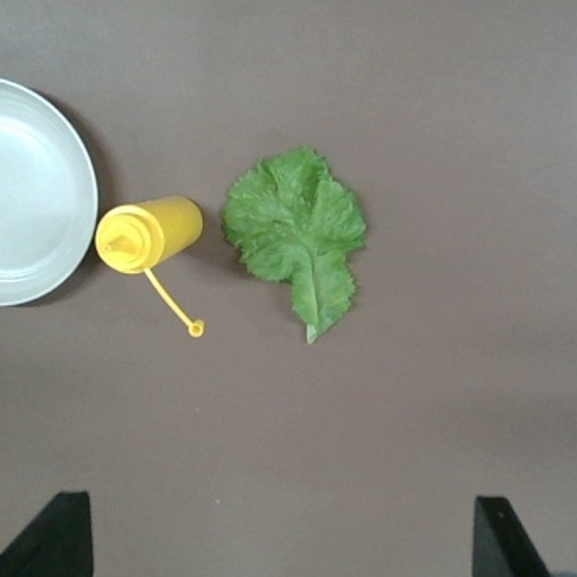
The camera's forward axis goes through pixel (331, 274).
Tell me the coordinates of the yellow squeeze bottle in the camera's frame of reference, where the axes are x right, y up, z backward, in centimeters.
[-12.5, 2.7, -43.9]
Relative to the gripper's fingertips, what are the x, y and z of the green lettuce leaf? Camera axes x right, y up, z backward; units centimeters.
[-2.5, 10.6, -40.7]
